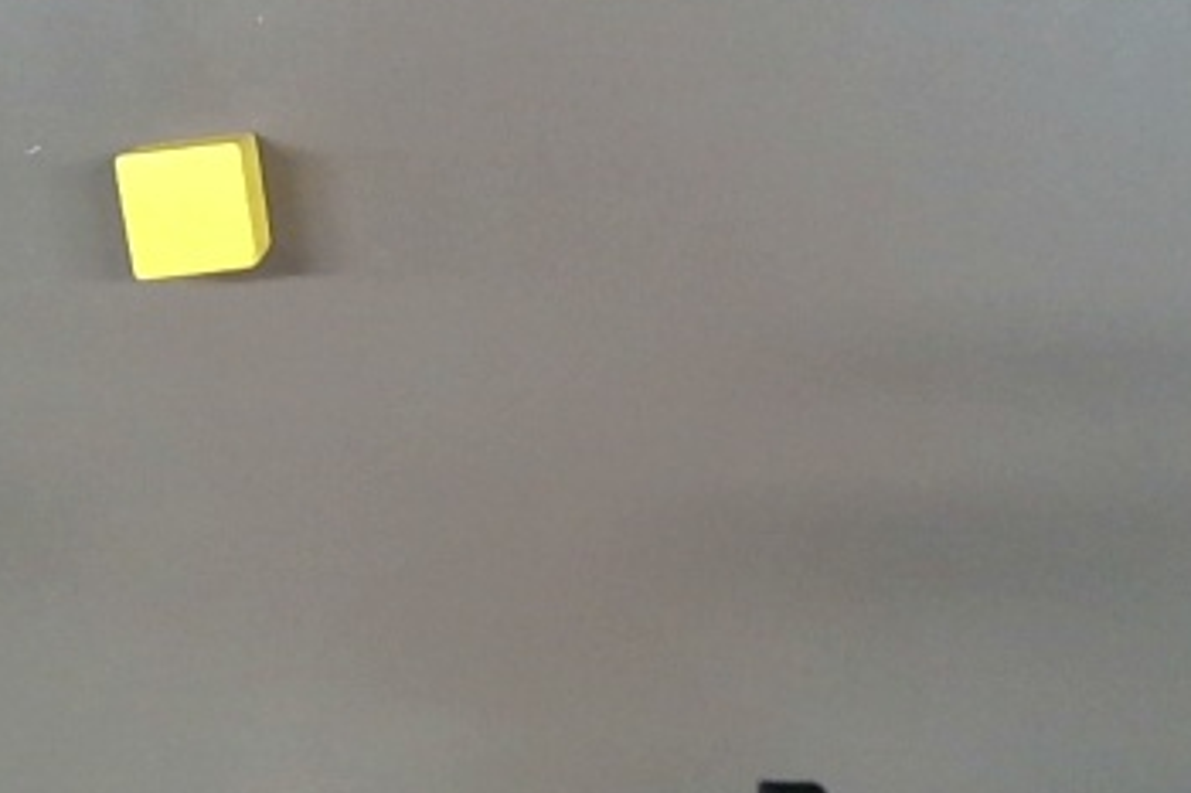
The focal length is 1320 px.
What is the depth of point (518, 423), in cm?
58.2
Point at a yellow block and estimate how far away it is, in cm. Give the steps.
Pixel: (192, 195)
Opposite edges: (125, 217), (263, 199)
Apparent size = √((263 - 125)² + (217 - 199)²) = 139 px
Physical size ≈ 5.5 cm
Distance = focal length × physical size / apparent size = 1320 × 5.5 / 139 = 52.2 cm
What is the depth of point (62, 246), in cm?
56.6
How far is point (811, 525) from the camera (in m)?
0.592
